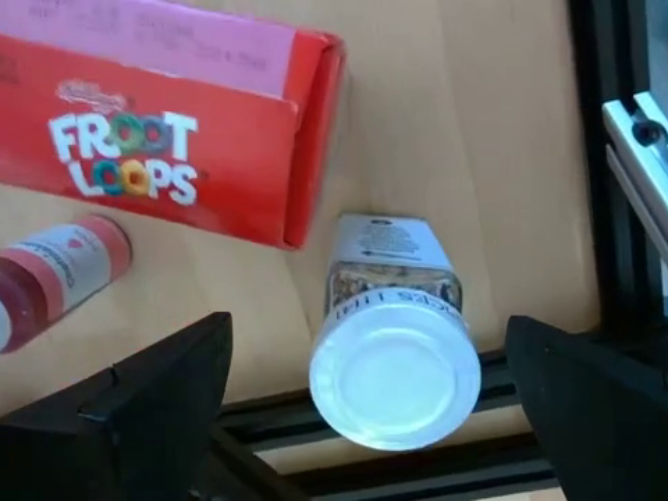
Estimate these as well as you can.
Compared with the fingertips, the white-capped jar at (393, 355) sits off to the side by 7 millimeters right.
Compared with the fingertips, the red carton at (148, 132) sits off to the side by 43 millimeters left.
